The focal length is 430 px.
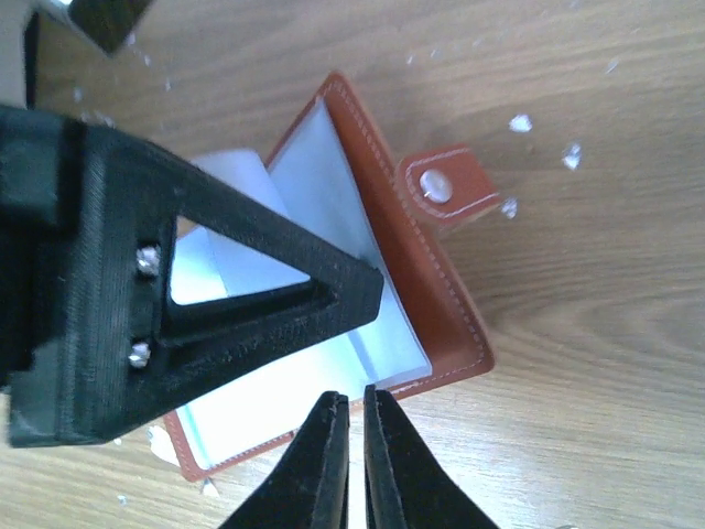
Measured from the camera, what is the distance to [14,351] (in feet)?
0.261

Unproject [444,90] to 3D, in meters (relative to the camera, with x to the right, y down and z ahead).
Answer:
(0.035, -0.068, 0.167)

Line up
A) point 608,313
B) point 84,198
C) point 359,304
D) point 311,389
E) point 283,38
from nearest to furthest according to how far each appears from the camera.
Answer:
point 84,198 → point 359,304 → point 608,313 → point 311,389 → point 283,38

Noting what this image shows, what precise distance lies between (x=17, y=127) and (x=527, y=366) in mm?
154

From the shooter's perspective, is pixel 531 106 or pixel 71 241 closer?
pixel 71 241

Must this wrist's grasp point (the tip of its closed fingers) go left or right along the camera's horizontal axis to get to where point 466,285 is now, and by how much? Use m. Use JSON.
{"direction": "right", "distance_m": 0.041}

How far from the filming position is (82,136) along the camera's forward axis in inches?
2.98

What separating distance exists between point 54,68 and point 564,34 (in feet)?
0.881

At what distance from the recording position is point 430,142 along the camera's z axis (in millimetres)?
168

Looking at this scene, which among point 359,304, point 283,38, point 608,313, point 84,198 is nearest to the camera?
point 84,198

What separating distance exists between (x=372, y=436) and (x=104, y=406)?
0.179 ft

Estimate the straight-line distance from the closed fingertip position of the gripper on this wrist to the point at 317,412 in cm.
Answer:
1.8

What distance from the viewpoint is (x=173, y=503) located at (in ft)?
0.659

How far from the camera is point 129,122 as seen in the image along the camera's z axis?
0.224 meters

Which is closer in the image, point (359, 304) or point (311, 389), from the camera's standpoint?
point (359, 304)

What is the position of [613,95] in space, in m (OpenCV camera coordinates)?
(0.089, -0.059, 0.147)

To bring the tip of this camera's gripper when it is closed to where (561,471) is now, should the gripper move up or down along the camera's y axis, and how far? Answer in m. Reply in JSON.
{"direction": "down", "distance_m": 0.037}

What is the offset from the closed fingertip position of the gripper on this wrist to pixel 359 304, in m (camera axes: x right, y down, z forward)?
(0.001, -0.022, 0.026)

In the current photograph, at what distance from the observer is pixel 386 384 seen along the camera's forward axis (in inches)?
5.71

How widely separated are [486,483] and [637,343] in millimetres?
71

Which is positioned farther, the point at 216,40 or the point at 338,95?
the point at 216,40

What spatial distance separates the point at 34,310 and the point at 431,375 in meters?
0.103

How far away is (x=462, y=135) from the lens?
0.538 feet

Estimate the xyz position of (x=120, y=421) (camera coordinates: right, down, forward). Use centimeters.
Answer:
(-4.9, 3.2, 8.9)

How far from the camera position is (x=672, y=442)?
0.445 feet

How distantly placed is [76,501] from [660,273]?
285mm

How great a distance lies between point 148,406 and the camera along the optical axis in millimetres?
93
